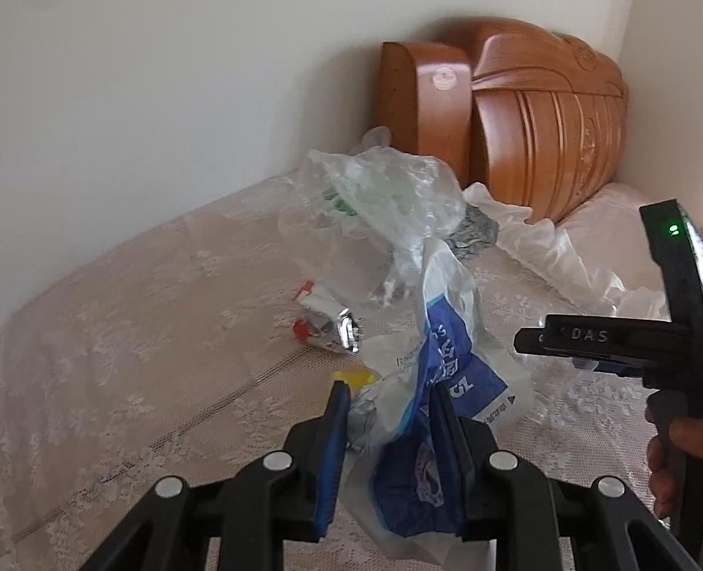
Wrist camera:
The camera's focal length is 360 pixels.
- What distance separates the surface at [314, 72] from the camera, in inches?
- Approximately 17.8 inches.
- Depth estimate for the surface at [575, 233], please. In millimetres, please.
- Estimated at 969 millimetres.
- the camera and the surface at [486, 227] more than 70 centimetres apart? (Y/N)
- N
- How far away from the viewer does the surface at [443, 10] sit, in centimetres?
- Somewhere near 49.4 centimetres.
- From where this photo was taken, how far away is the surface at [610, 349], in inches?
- It's about 5.9 inches away.
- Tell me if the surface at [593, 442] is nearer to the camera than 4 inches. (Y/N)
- N
